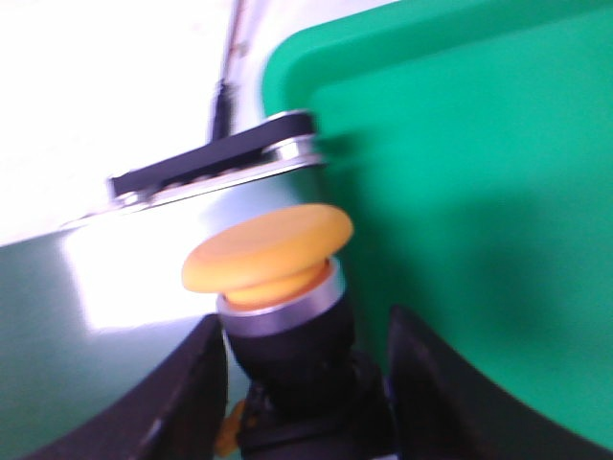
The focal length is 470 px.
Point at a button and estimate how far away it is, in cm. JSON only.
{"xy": [268, 251], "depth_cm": 10.0}
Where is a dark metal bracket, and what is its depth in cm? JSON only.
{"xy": [210, 164], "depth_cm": 22.6}
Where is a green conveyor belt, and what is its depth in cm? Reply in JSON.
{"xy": [56, 354], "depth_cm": 22.2}
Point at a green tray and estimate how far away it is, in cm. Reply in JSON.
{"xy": [480, 173], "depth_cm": 26.5}
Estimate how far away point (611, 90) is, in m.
0.258
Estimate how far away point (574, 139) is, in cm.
25.9
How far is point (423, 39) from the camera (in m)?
0.262
